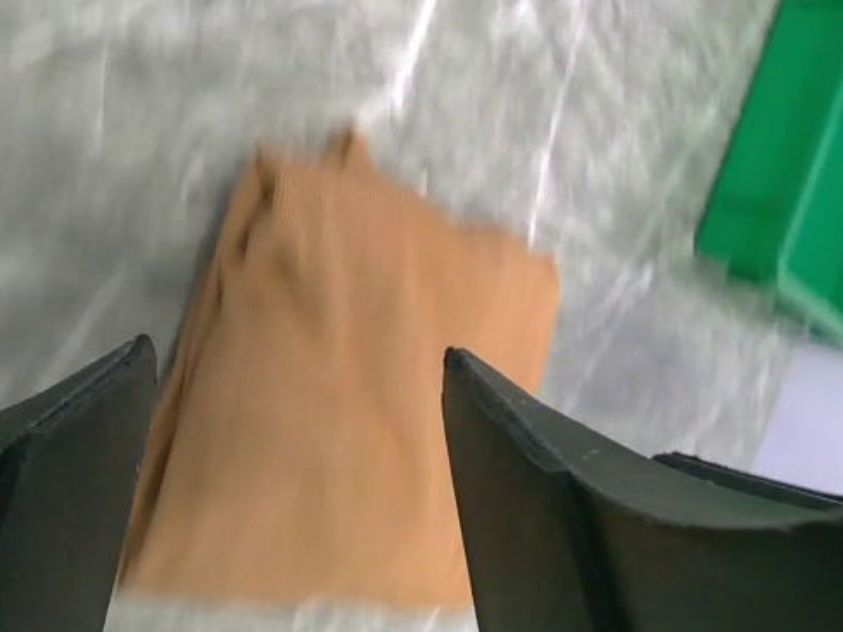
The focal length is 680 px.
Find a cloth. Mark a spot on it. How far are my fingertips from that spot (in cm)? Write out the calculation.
Where the fingertips would meet: at (297, 359), depth: about 14.9 cm
Cloth: at (294, 482), depth: about 24.9 cm
Forward = object depth - fingertip depth = 24.9 - 14.9 = 10.0 cm
Right of the fingertips: about -0.5 cm
Down from the fingertips: about 5.7 cm
Distance = sqrt(forward^2 + right^2 + down^2) = sqrt(10.0^2 + (-0.5)^2 + 5.7^2) = 11.5 cm
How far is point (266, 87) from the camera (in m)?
0.246
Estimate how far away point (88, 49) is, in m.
0.205
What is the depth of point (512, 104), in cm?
33.1
